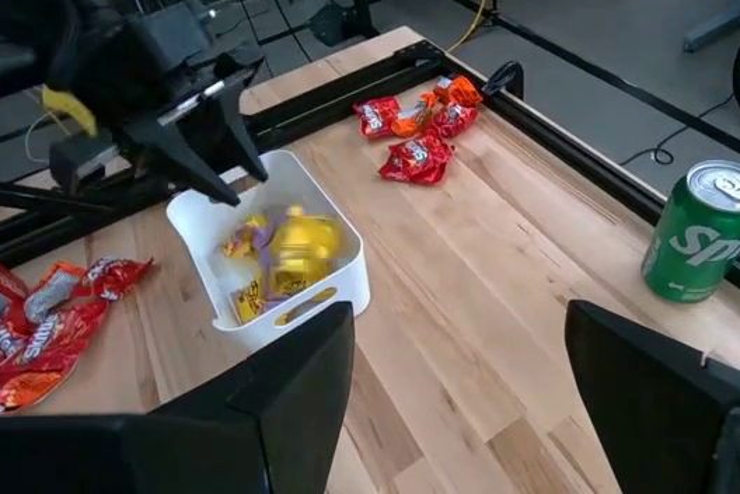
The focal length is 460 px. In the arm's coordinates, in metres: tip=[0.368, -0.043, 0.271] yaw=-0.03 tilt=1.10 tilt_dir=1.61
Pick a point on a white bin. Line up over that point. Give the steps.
White bin: at (205, 219)
Where the gripper would land: below the image
Gap right in the image ≈ -0.278 m
Gap up in the image ≈ 0.282 m
Image right, in the arm's axes = (cos(yaw), sin(yaw)) = (cos(-0.03), sin(-0.03)) = (1.000, -0.030)
Image up, in the arm's axes = (-sin(yaw), cos(yaw)) = (0.030, 1.000)
Move = gap right * image right + gap up * image up = -0.278 * (1.000, -0.030) + 0.282 * (0.030, 1.000) = (-0.270, 0.290) m
Target = tip + move = (0.368, -0.043) + (-0.270, 0.290) = (0.098, 0.247) m
Distance to move = sqrt((-0.270)^2 + 0.290^2) = 0.396 m
Lined up before the move (within 0.02 m)? 0.396 >= 0.02, so no
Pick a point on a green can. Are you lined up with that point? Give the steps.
Green can: at (715, 211)
Where the gripper would land: below the image
Gap right in the image ≈ 0.180 m
Gap up in the image ≈ 0.177 m
Image right, in the arm's axes = (cos(yaw), sin(yaw)) = (cos(-0.03), sin(-0.03)) = (1.000, -0.030)
Image up, in the arm's axes = (-sin(yaw), cos(yaw)) = (0.030, 1.000)
Move = gap right * image right + gap up * image up = 0.180 * (1.000, -0.030) + 0.177 * (0.030, 1.000) = (0.185, 0.172) m
Target = tip + move = (0.368, -0.043) + (0.185, 0.172) = (0.553, 0.129) m
Distance to move = sqrt(0.185^2 + 0.172^2) = 0.253 m
Lined up (within 0.02 m)? 0.253 >= 0.02, so no
